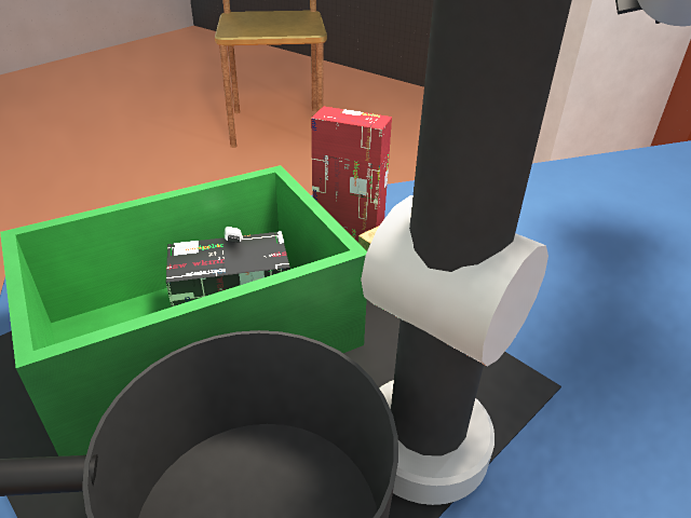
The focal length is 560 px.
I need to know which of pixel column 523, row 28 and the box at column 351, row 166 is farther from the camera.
The box at column 351, row 166.
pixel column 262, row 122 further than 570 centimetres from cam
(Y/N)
N.
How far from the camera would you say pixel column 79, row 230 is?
56.4 centimetres.
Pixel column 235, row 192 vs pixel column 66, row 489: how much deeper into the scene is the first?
29.3 centimetres.
